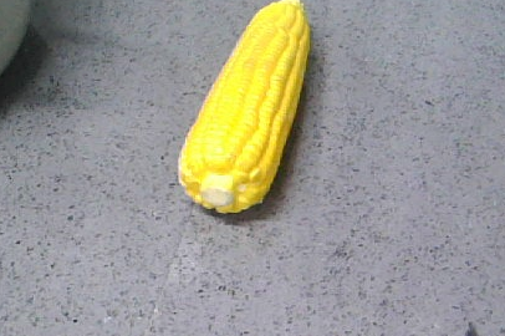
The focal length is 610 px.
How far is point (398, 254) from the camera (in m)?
0.32
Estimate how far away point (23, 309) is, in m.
0.30
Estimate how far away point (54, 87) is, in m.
0.40
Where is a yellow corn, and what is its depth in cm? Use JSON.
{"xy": [228, 163], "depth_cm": 30.0}
